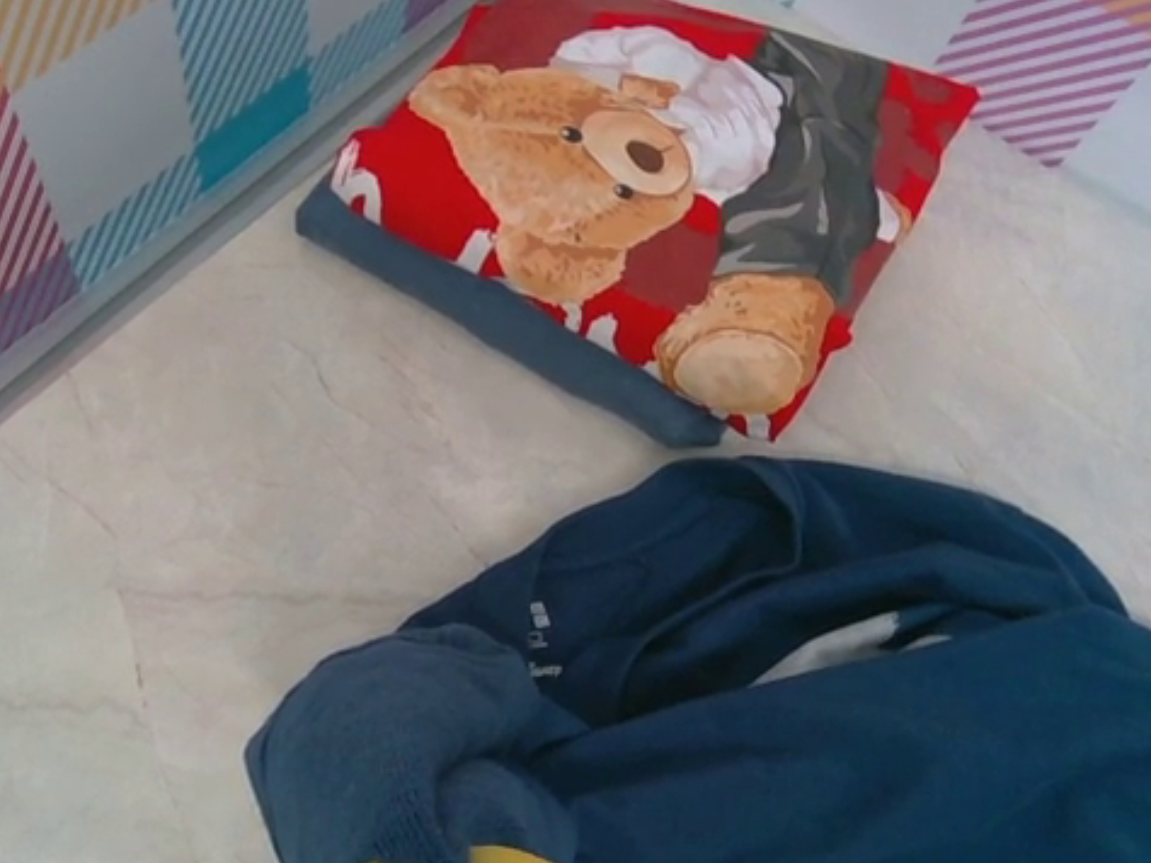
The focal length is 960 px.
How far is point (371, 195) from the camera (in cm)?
39.0
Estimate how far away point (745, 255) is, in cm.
37.7
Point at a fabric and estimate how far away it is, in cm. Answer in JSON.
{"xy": [689, 185], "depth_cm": 39.2}
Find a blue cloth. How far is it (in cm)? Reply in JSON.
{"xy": [468, 299], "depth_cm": 40.8}
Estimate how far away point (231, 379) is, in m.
0.414
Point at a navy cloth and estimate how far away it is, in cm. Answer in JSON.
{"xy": [994, 791], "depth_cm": 30.5}
